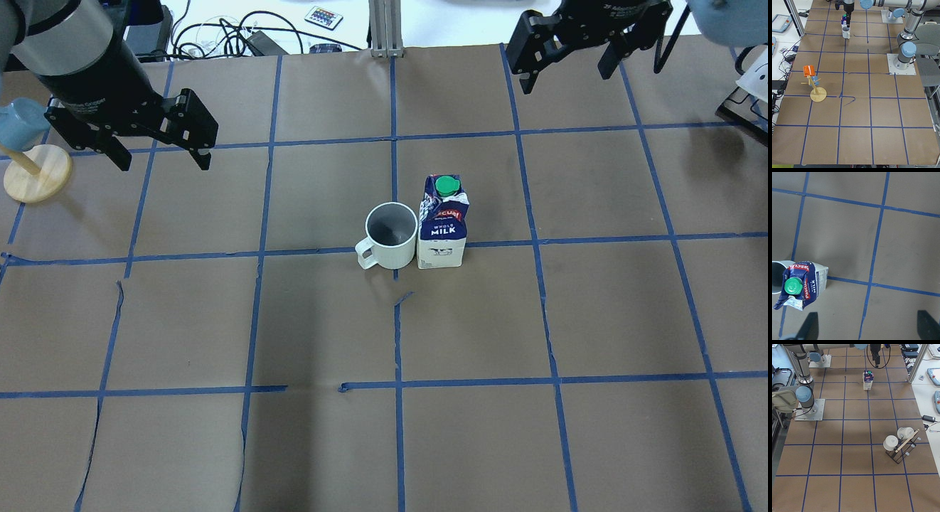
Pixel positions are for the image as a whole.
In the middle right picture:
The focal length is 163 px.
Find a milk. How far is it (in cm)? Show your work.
Pixel: (801, 286)
Edges: (796, 308), (809, 261)
Span in the image = sqrt((809 - 796)^2 + (308 - 261)^2) = 49 px
Actual span ≈ 9.1 cm
Distance from the camera = focal length * actual span / span in the image = 163 * 9.1 / 49 = 30.3 cm
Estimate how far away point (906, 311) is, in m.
0.50
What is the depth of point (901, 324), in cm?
49.9
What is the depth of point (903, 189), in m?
0.49
